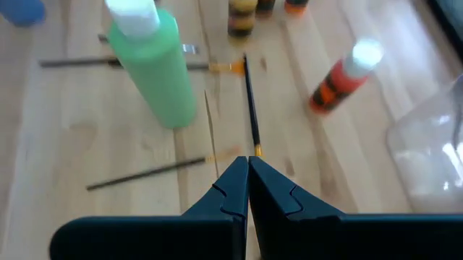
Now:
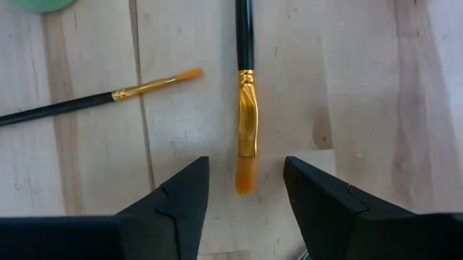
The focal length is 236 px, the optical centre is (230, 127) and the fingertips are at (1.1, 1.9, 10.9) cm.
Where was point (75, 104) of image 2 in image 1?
[187, 162]
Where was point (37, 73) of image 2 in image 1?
[170, 151]
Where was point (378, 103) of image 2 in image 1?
[308, 156]
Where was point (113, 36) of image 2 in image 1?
[203, 136]
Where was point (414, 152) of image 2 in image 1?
[328, 176]
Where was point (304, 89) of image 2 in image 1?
[280, 151]
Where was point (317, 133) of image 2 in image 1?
[288, 168]
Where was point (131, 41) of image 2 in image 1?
[210, 137]
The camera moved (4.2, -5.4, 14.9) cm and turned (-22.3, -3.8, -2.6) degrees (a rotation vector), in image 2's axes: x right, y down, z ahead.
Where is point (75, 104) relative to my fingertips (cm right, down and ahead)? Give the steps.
In image 1: (187, 162)
Lens distortion: small
Corrected for the turn = (187, 162) rotated by (22.3, 3.8, 2.6) degrees = (203, 67)
Disparity in x = 203 - 75 = 128 px
Pixels from centre = 203 - 230 = -27 px
Depth = (focal length * move right - pixels from centre * move ahead) / disparity = (236 * 4.2 - (-27) * 14.9) / 128 = (991.2 - (-402.3)) / 128 = 1393.5 / 128 = 10.9 cm
Right of the camera = (x - centre x) * depth / focal length = (75 - 230) * 10.9 / 236 = -7.2 cm
Down from the camera = (y - centre y) * depth / focal length = (104 - 127) * 10.9 / 236 = -1.1 cm
From the fingertips = (right, down, depth) - fingertips = (-7.2, -1.1, 10.9) - (1.1, 1.9, 10.9) = (-8.3, -3.0, 0.0) cm
Between the fingers? no
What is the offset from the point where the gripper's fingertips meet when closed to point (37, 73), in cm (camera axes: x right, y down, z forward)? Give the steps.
In image 1: (170, 151)
Lens distortion: small
Corrected for the turn = (170, 151) rotated by (22.3, 3.8, 2.6) degrees = (186, 55)
Disparity in x = 186 - 37 = 149 px
Pixels from centre = 186 - 230 = -44 px
Depth = (focal length * move right - pixels from centre * move ahead) / disparity = (236 * 4.2 - (-44) * 14.9) / 149 = (991.2 - (-655.6)) / 149 = 1646.8 / 149 = 11.1 cm
Right of the camera = (x - centre x) * depth / focal length = (37 - 230) * 11.1 / 236 = -9.1 cm
Down from the camera = (y - centre y) * depth / focal length = (73 - 127) * 11.1 / 236 = -2.5 cm
From the fingertips = (right, down, depth) - fingertips = (-9.1, -2.5, 11.1) - (1.1, 1.9, 10.9) = (-10.2, -4.4, 0.2) cm
Between the fingers? no
